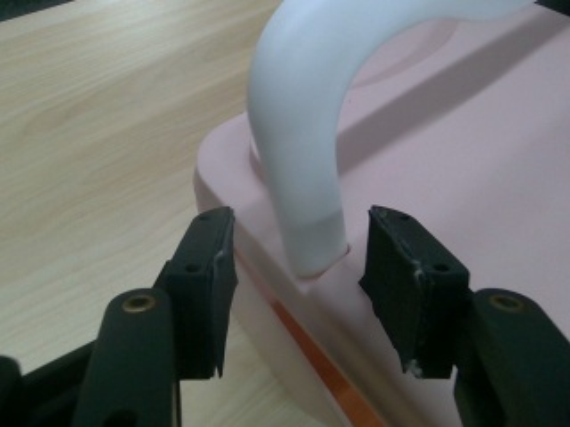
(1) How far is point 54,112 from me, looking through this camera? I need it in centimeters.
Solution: 30.3 cm from the camera.
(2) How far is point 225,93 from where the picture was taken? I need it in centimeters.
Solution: I'd say 34.7 cm.
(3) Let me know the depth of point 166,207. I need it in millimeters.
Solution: It's about 298 mm away.
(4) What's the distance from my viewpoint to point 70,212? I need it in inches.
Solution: Estimated at 11.0 in.
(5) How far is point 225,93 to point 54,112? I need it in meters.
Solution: It's about 0.143 m.
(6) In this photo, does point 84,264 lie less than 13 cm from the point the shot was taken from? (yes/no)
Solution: no
